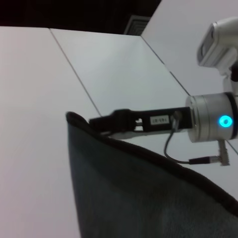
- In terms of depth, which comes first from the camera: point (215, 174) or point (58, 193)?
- Point (58, 193).
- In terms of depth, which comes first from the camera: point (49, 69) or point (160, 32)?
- Point (49, 69).
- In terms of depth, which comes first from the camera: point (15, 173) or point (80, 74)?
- Point (15, 173).
